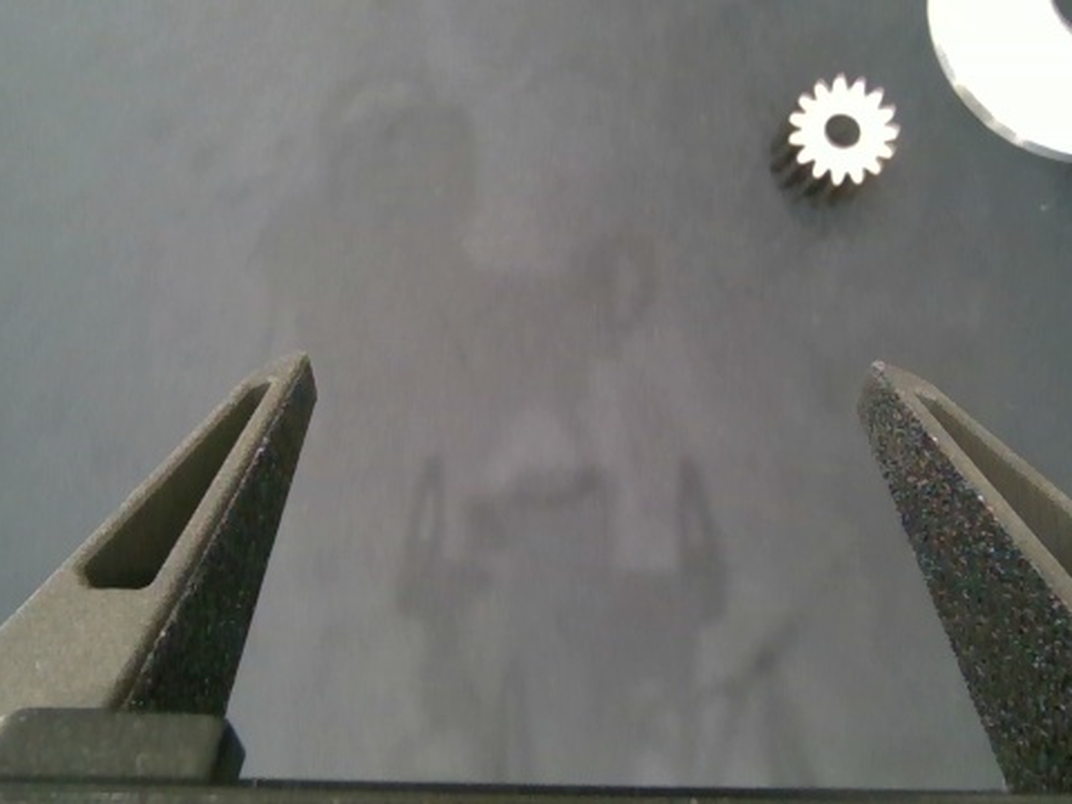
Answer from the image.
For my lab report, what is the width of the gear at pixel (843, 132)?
1.6 in

